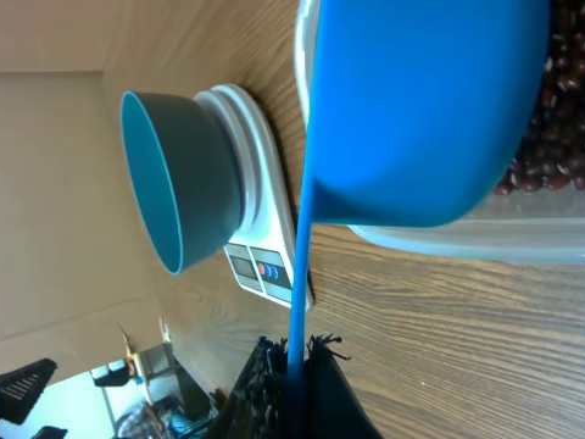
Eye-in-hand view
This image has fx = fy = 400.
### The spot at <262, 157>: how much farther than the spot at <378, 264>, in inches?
2.3 in.

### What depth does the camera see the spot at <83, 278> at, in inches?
39.9 in.

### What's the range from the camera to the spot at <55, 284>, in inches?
38.3 in.

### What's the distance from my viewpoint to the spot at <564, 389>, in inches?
7.2 in.

